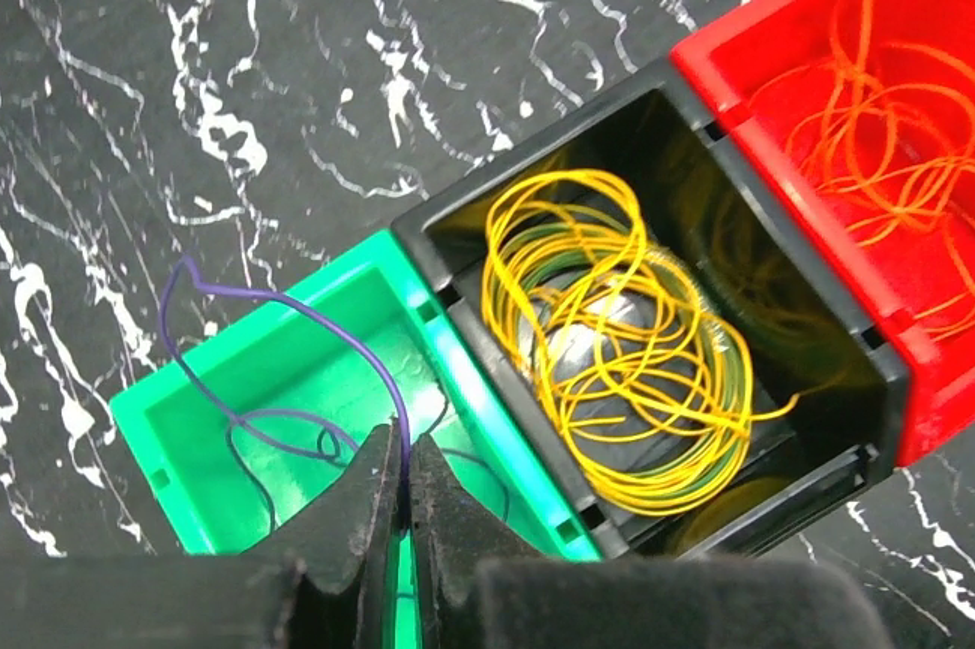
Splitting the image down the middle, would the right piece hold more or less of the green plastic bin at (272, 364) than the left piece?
less
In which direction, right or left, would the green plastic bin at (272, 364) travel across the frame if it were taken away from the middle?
left
